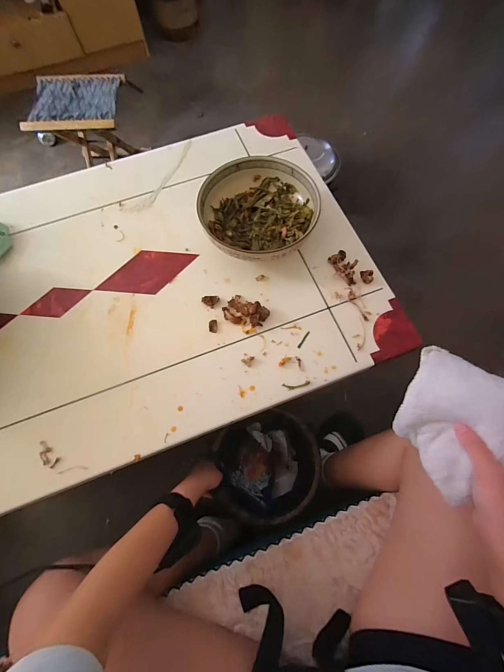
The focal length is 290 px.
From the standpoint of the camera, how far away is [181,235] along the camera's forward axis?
58.3cm

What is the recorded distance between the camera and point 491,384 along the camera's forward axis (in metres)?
0.32

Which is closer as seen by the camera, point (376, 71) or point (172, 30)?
point (172, 30)

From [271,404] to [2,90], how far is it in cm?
176.9

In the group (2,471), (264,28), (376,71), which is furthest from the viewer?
(376,71)

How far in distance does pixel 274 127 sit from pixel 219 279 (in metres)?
0.41

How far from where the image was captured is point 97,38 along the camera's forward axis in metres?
1.24

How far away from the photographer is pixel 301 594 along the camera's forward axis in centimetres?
46.9

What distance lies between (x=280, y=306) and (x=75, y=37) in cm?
159.3

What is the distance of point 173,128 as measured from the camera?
124.9cm

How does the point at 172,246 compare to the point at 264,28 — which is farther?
the point at 264,28

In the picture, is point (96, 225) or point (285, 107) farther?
point (285, 107)

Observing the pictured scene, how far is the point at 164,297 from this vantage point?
0.54 m

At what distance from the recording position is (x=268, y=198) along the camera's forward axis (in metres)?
0.57

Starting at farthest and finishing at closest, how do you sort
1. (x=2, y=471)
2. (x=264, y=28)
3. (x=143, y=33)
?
(x=264, y=28), (x=143, y=33), (x=2, y=471)

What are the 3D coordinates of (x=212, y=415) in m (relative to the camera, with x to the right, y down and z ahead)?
(-0.066, 0.130, 0.473)

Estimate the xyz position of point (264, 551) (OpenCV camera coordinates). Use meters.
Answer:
(0.022, 0.381, 0.509)

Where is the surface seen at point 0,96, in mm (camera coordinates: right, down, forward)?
(-1076, -1022, 1226)

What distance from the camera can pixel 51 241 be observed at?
1.909 ft

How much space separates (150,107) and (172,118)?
96 mm

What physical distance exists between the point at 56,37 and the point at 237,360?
5.429 ft

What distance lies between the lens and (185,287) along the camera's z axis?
0.55m

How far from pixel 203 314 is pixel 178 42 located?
65.84 inches
